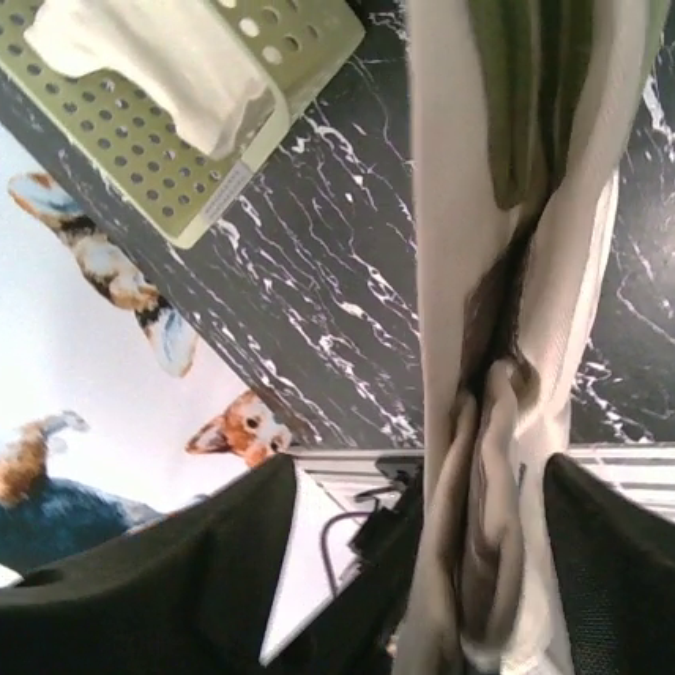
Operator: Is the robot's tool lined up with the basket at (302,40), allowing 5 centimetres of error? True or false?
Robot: False.
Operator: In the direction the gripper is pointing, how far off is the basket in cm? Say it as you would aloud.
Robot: Twenty-four centimetres.
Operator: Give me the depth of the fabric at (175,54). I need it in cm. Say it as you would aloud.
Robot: Thirty-seven centimetres.
